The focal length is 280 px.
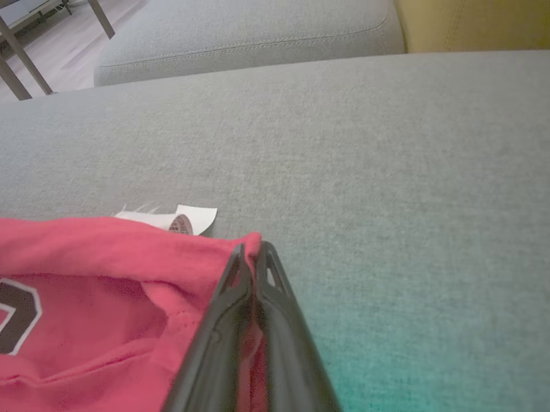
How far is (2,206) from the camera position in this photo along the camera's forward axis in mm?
195

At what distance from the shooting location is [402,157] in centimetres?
17.5

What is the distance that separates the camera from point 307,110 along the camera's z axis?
22.2 cm

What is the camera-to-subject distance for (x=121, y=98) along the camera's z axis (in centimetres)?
29.5

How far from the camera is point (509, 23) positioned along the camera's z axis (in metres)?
0.343

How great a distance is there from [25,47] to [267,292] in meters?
2.979

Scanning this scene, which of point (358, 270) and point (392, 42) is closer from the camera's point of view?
point (358, 270)

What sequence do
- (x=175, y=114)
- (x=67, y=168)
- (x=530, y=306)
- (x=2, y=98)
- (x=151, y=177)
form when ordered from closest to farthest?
(x=530, y=306) → (x=151, y=177) → (x=67, y=168) → (x=175, y=114) → (x=2, y=98)

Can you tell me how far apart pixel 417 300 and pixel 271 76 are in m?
0.237

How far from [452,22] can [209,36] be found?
341 mm

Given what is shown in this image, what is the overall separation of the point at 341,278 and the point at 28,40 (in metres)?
3.194

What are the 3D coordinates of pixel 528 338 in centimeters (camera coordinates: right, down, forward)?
(9.8, 5.1, 10.9)

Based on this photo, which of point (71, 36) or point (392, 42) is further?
point (71, 36)

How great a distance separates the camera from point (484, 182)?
0.519ft

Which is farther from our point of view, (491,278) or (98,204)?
(98,204)

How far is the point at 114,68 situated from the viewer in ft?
1.639

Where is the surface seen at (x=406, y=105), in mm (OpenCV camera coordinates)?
(93, -71, 213)

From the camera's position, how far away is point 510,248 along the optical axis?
0.435 ft

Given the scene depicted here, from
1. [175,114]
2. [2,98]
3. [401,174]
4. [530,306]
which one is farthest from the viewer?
[2,98]

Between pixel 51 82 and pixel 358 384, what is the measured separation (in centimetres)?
195.8

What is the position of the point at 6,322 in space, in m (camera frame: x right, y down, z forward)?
(-0.141, 0.061, 0.129)

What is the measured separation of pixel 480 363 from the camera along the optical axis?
105 millimetres

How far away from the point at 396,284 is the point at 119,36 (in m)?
0.647
